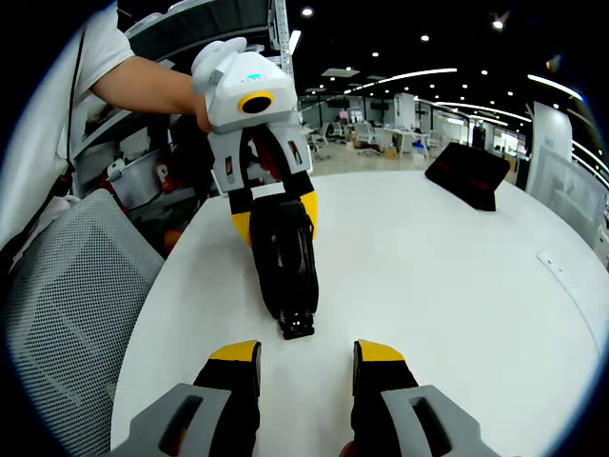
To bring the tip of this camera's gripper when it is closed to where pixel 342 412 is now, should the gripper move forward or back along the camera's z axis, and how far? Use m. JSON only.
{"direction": "back", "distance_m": 0.032}

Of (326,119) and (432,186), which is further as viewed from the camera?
(326,119)

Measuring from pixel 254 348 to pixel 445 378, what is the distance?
135 mm

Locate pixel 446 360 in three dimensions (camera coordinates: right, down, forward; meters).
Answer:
(0.107, 0.091, 0.107)

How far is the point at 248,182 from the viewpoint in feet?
0.615

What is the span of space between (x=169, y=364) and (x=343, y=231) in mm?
253

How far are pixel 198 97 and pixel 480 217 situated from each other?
469 millimetres

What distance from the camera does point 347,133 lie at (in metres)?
4.538

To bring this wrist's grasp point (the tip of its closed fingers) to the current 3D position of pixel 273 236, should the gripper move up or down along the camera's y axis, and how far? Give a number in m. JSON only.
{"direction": "up", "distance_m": 0.065}

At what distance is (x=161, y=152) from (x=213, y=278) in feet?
3.666

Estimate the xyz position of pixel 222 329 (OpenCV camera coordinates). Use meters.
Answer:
(-0.075, 0.078, 0.156)

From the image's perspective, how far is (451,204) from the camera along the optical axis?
0.317 meters

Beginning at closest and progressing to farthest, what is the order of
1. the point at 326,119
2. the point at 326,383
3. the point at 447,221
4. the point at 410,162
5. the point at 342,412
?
the point at 342,412
the point at 326,383
the point at 447,221
the point at 410,162
the point at 326,119

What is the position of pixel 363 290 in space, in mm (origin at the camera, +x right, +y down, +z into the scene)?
(54, 46, 181)

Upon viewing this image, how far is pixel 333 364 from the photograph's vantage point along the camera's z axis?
0.125 metres

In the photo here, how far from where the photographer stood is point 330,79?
4.075 metres

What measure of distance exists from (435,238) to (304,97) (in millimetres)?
5843

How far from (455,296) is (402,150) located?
4594 millimetres

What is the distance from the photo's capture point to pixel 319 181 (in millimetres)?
462

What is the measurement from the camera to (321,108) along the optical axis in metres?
4.656

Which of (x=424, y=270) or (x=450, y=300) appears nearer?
(x=450, y=300)

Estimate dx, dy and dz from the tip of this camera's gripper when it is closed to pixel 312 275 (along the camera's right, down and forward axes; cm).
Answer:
(0.0, -3.7, 2.2)

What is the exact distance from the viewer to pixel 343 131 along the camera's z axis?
15.119 feet

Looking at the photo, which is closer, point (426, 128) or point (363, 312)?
point (363, 312)

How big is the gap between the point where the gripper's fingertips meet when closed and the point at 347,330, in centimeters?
3.7

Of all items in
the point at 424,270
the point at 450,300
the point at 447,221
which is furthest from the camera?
the point at 447,221

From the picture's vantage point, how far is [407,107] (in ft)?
13.344
